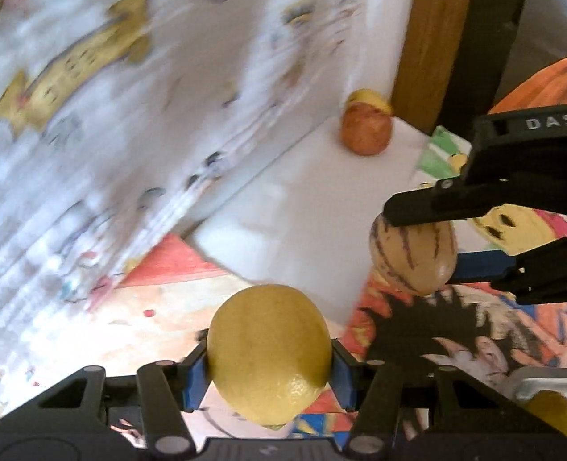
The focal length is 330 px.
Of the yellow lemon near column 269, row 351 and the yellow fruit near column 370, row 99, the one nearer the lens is the yellow lemon.
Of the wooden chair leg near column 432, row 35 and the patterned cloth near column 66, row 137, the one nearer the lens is the patterned cloth.
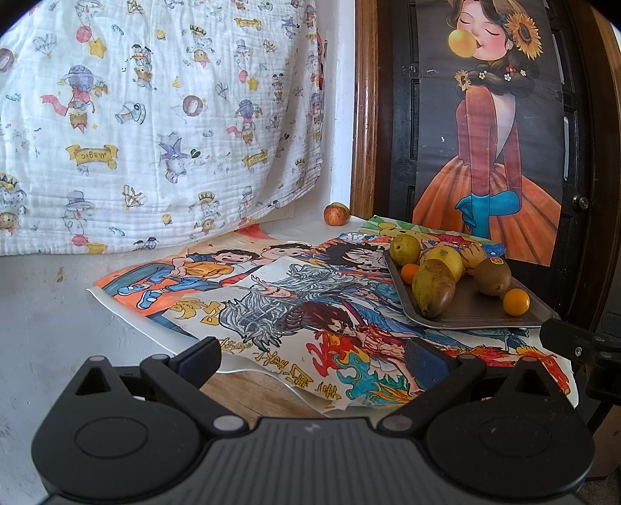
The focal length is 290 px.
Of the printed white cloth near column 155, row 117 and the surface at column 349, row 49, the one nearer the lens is the printed white cloth near column 155, row 117.
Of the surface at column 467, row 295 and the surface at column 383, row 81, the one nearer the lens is the surface at column 467, row 295.
